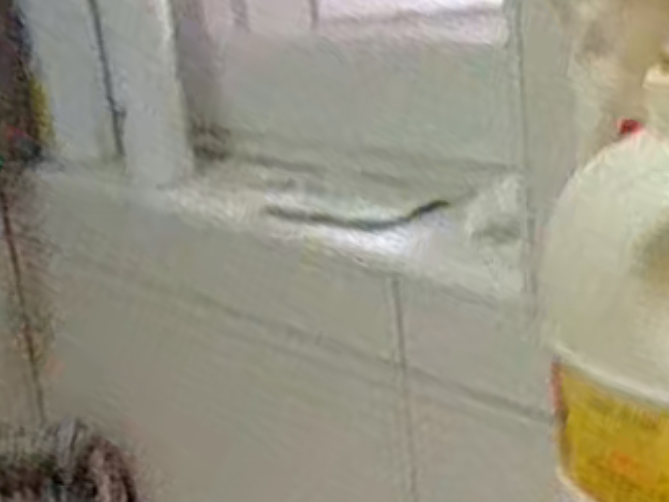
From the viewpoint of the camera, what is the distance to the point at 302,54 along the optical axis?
3.799 ft

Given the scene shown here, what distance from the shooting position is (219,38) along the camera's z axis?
1160 mm

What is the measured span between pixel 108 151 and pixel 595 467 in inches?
30.16

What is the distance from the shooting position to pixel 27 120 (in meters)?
1.082

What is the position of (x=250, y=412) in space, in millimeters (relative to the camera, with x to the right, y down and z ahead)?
(-69, 133, 1068)

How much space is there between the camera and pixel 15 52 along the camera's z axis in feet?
3.461

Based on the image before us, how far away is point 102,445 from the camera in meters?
1.054

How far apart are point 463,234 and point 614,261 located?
0.304 m

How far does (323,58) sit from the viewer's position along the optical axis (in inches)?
45.61

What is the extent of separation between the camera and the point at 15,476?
1040mm

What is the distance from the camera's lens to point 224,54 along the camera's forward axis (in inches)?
45.53

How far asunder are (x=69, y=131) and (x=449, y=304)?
0.490m

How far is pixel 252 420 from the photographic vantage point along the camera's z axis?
3.509 feet

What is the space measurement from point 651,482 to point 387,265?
0.316 m

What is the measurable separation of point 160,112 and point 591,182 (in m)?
0.560

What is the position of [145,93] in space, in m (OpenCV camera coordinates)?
(-0.133, -0.110, 0.940)

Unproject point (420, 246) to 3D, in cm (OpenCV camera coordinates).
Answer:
(4.7, -0.2, 71.1)
